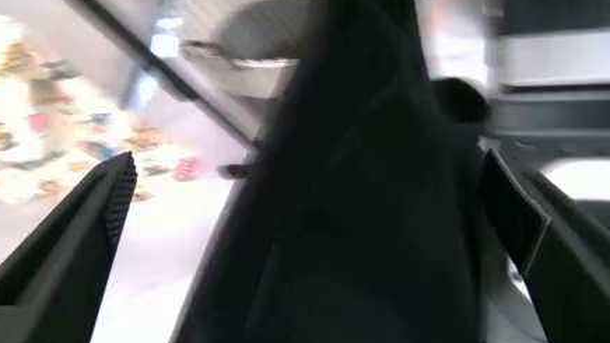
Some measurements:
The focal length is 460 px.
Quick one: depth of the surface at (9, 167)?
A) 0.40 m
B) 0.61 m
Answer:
B)
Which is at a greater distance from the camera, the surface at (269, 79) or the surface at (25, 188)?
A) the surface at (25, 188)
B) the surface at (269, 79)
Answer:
B)
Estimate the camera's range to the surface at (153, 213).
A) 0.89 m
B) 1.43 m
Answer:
B)
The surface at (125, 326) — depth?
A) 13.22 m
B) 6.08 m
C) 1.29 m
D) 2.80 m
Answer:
C)
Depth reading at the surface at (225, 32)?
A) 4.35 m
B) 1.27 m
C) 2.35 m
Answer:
B)
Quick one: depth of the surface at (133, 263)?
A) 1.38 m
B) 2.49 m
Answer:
A)
